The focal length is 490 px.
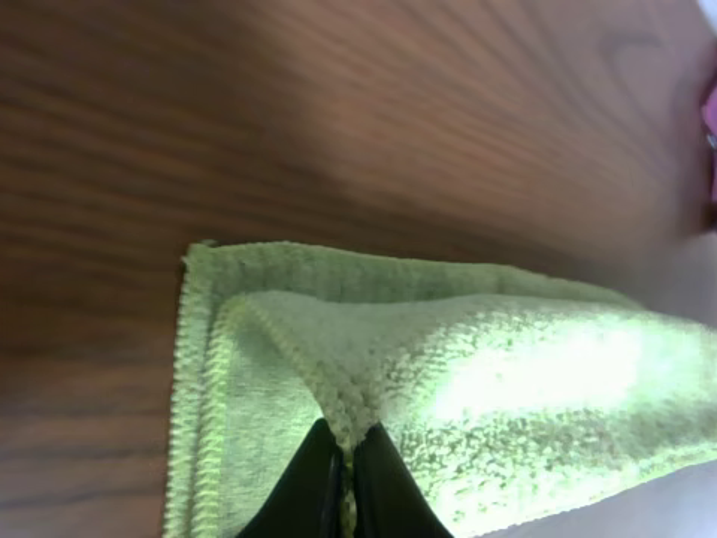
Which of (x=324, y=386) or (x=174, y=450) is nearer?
(x=324, y=386)

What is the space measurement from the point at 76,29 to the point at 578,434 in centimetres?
20.2

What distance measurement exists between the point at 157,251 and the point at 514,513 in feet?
0.455

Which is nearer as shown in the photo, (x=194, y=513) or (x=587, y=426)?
(x=194, y=513)

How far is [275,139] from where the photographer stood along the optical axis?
13.9cm

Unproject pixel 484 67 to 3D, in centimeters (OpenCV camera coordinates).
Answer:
(5.4, -8.6, 20.9)

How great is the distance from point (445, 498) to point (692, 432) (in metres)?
0.161

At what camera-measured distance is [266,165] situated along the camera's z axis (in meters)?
0.137

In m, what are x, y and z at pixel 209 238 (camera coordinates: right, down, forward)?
(-0.039, -0.008, 0.127)

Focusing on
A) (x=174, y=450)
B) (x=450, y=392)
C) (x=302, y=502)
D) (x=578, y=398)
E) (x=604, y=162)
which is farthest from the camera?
(x=604, y=162)

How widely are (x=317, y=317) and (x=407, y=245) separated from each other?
6.9 centimetres

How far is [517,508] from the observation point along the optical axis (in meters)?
0.161

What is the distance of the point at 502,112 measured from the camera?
0.221 meters

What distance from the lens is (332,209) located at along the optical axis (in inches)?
6.13

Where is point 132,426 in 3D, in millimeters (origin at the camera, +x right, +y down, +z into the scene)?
(-56, 39, 117)

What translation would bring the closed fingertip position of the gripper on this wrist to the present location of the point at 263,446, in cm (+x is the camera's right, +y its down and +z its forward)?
(-2.2, 1.4, 3.5)

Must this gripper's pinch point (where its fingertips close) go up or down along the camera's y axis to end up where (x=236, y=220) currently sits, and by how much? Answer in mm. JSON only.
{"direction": "up", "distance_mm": 47}

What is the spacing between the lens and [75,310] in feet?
0.347

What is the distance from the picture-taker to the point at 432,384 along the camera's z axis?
0.449 feet

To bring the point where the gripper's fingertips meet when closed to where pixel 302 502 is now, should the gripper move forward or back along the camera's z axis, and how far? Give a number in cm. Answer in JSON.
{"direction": "back", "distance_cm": 3.4}

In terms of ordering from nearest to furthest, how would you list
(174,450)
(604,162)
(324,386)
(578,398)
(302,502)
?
(302,502), (324,386), (174,450), (578,398), (604,162)

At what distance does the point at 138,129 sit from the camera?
112 mm

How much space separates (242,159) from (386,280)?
65mm

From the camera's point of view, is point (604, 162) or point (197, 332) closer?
point (197, 332)

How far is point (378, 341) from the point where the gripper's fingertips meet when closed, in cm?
3.5

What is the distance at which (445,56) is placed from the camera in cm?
19.0
